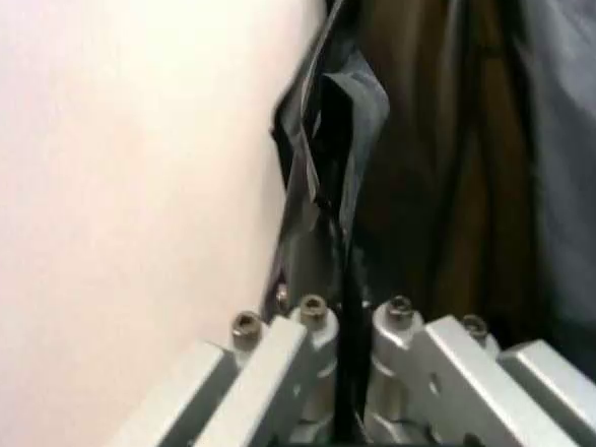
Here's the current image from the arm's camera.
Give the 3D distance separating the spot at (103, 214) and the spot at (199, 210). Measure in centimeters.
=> 11.5 cm
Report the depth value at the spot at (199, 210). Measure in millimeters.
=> The depth is 459 mm.
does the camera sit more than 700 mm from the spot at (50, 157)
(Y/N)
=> N
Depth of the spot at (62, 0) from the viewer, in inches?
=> Close to 14.9 in.
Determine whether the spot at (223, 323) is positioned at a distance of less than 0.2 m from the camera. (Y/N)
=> N
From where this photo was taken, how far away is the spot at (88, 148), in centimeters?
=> The depth is 40.1 cm.
